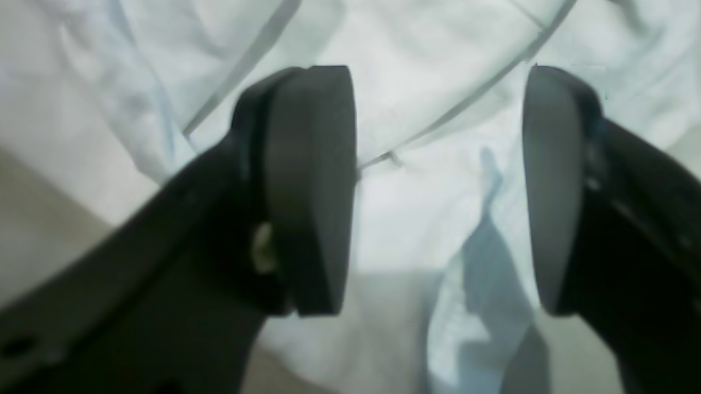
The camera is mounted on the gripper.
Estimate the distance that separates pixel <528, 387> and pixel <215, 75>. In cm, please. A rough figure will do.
It comes to 15 centimetres.
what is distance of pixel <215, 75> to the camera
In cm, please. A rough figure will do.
Its depth is about 19 centimetres.
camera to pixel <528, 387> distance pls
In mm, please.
I'd estimate 209 millimetres.
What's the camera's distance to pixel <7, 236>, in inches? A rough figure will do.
Looks like 9 inches.
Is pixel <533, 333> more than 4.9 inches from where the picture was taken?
yes
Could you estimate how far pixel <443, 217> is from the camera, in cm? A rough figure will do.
About 18 centimetres from the camera.
